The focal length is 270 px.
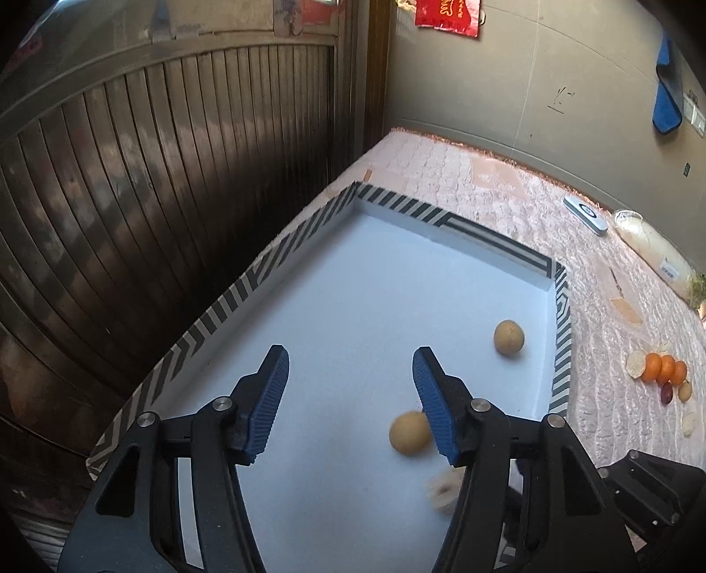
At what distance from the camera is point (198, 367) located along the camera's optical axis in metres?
0.15

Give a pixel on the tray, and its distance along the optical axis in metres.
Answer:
(353, 282), 0.216 metres

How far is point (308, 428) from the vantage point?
143mm

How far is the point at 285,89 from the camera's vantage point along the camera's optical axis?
328mm

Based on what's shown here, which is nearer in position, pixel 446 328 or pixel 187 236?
pixel 446 328

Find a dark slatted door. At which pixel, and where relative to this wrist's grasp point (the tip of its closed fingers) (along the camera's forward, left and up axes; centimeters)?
(155,199), offset (8.0, 19.3, 12.4)

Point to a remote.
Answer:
[586,213]

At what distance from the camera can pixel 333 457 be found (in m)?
0.13

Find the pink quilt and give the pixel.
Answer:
(618,335)

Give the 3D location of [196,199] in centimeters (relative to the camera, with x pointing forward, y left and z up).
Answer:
(26.7, 17.6, 10.2)

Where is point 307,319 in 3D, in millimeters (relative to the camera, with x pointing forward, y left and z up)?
(192, 29, -22)

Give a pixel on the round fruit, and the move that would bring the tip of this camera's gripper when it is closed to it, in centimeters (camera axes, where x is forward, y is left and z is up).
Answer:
(411, 432), offset (-0.5, -3.3, -4.1)

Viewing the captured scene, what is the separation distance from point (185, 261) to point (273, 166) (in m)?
0.21

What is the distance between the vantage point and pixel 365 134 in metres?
0.62

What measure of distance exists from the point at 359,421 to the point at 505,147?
2.489ft

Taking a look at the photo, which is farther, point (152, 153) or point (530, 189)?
point (530, 189)

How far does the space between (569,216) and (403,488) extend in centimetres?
46.8

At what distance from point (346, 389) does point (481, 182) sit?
1.214 ft

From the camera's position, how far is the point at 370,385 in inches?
6.36

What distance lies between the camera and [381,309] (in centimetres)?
20.0

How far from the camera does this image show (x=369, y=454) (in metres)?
0.13

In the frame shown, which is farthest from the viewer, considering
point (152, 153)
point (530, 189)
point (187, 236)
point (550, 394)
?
point (530, 189)
